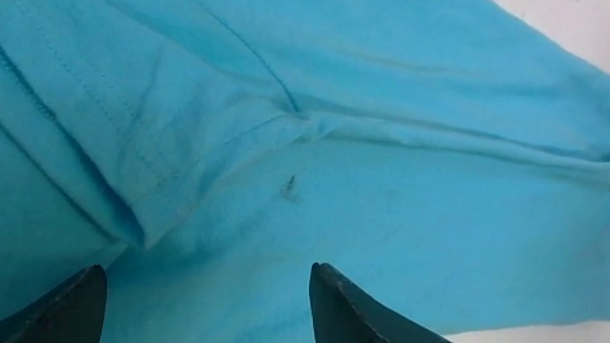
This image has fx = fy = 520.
how far do I still have to push forward to be even with the teal cloth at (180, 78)
I need it in cm. Tell me briefly.
5 cm more.

How far laterally do the gripper fingers have to travel to be aligned with the teal cloth in cm? Tell me briefly.
1 cm to the left, approximately.

